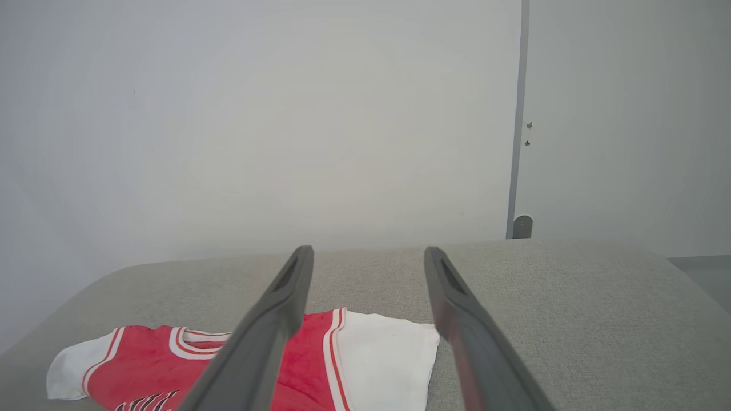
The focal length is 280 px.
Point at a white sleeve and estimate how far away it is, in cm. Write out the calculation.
Location: (386, 346)
Opposite edges: (339, 357), (431, 374)
Apparent size = sqrt((431 - 339)^2 + (374 - 357)^2) = 94 px
True size ≈ 9.7 cm
Distance from the camera = focal length * true size / apparent size = 280 * 9.7 / 94 = 28.9 cm
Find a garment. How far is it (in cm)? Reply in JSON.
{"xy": [358, 355], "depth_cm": 30.7}
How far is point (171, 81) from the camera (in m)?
0.561
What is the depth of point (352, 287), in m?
0.413
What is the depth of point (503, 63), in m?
0.493
